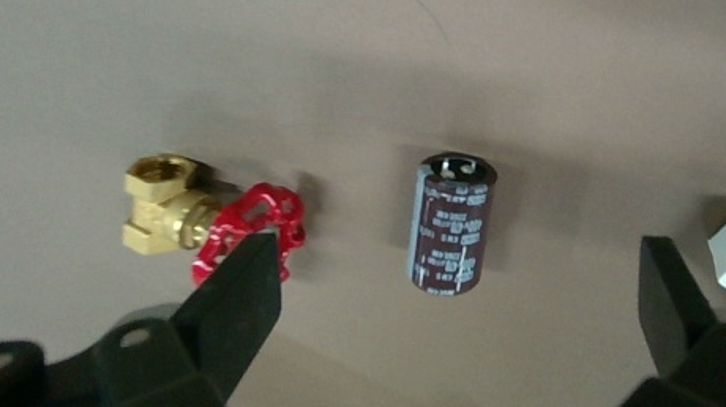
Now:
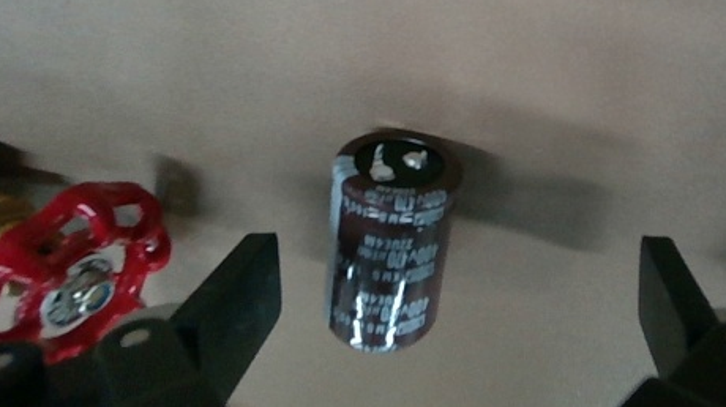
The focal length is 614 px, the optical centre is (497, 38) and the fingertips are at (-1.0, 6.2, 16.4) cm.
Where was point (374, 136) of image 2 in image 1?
[441, 155]
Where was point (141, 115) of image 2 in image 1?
[293, 144]
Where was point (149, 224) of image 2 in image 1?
[295, 215]
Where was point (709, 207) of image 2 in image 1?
[660, 206]
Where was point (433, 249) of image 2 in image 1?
[479, 223]
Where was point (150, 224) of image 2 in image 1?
[296, 215]
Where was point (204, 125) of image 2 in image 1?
[332, 151]
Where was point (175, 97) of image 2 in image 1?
[316, 132]
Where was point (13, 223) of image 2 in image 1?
[215, 210]
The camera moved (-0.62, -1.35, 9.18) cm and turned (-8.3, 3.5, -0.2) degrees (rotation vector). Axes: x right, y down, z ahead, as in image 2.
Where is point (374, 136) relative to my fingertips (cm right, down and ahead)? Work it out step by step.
In image 1: (441, 155)
Lens distortion: small
Corrected for the turn = (441, 155) rotated by (8.3, -3.5, 0.2) degrees = (404, 65)
Shift in y = 65 − 136 = -71 px
Pixels from centre = 65 − 38 = 27 px
Depth = (focal length × move down − pixels from centre × move ahead) / shift = (614 × (-1.35) − 27 × 9.18) / (-71) = (-828.9 − 247.86) / (-71) = -1076.76 / (-71) = 15.2 cm
Right of the camera = (x − centre x) × depth / focal length = (374 − 497) × 15.2 / 614 = -3.0 cm
Down from the camera = (y − centre y) × depth / focal length = (136 − 38) × 15.2 / 614 = 2.4 cm
From the fingertips = (right, down, depth) − fingertips = (-3.0, 2.4, 15.2) − (-1.0, 6.2, 16.4) = (-2.0, -3.8, -1.2) cm
Would the fingertips close on that exact spot? no
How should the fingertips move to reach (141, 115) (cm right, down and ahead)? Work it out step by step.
In image 1: (293, 144)
Lens distortion: small
Corrected for the turn = (293, 144) rotated by (8.3, -3.5, 0.2) degrees = (253, 55)
Shift in x = 253 − 141 = 112 px
Pixels from centre = 253 − 497 = -244 px
Depth = (focal length × move right − pixels from centre × move ahead) / shift = (614 × (-0.62) − (-244) × 9.18) / 112 = (-380.68 − (-2239.92)) / 112 = 1859.24 / 112 = 16.6 cm
Right of the camera = (x − centre x) × depth / focal length = (141 − 497) × 16.6 / 614 = -9.6 cm
Down from the camera = (y − centre y) × depth / focal length = (115 − 38) × 16.6 / 614 = 2.1 cm
From the fingertips = (right, down, depth) − fingertips = (-9.6, 2.1, 16.6) − (-1.0, 6.2, 16.4) = (-8.6, -4.1, 0.2) cm
Would the fingertips close on that exact spot? no
